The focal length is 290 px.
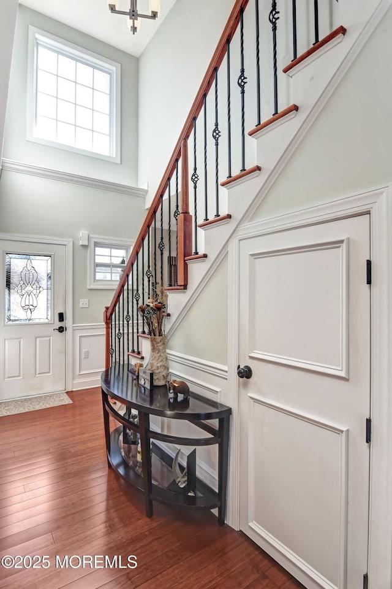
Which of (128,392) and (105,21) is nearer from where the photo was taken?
(128,392)

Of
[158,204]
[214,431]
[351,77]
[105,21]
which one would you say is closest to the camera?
[351,77]

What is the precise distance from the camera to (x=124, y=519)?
176 centimetres

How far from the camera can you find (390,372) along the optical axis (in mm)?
1024

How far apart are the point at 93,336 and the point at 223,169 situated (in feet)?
9.78

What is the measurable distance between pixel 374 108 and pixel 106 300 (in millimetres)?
4091

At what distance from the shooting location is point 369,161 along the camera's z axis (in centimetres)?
109

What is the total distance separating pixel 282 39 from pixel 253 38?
427 millimetres

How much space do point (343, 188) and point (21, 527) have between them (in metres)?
2.47

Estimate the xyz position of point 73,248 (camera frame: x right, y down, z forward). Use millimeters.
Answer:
(-1787, -667, 4258)

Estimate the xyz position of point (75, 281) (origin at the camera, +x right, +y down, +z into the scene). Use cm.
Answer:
(-176, -18, 427)

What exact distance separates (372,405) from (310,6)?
8.80ft

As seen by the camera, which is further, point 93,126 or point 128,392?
point 93,126

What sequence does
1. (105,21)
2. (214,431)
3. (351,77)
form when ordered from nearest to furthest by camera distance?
(351,77) → (214,431) → (105,21)

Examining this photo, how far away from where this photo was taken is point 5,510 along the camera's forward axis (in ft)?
6.11

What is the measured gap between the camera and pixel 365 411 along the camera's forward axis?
3.60 feet

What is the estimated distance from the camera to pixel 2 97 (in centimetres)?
191

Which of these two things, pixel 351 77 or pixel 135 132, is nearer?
pixel 351 77

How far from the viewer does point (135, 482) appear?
191 centimetres

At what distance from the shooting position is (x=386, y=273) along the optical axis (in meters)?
1.03

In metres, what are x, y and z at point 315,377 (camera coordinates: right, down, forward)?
(0.52, 0.36, 1.28)

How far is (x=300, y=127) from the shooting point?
130 cm

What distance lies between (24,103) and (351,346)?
501 centimetres
